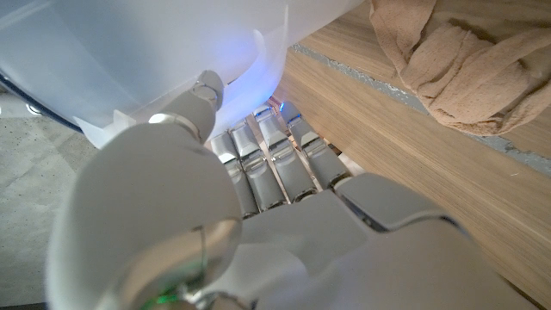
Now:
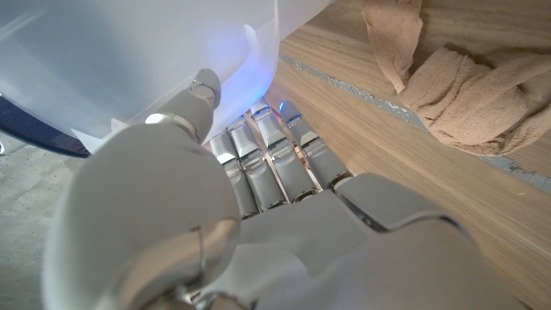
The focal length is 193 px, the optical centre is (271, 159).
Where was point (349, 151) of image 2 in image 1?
[346, 138]
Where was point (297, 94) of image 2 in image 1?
[295, 79]
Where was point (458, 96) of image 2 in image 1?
[460, 71]
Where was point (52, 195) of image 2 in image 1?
[46, 181]
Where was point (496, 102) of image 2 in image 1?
[497, 77]
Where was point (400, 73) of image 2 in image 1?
[403, 52]
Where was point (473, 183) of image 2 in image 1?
[469, 166]
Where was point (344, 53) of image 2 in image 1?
[345, 33]
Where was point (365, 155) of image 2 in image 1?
[362, 141]
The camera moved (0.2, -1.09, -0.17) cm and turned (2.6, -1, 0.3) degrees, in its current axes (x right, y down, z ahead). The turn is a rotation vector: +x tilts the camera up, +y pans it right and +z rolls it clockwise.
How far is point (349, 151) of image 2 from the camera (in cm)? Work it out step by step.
Match in image 1: (346, 138)
Lens distortion: small
Without the rotation = (346, 138) rotated by (-2.6, 1, -0.3) degrees = (350, 146)
Shift in y = 146 - 151 = -5 px, too small to triangulate
Depth by eye ≈ 47.3 cm
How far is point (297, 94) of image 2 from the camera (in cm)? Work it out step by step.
Match in image 1: (295, 79)
Lens distortion: small, but non-square pixels can throw off triangulation
Depth by eye ≈ 49.9 cm
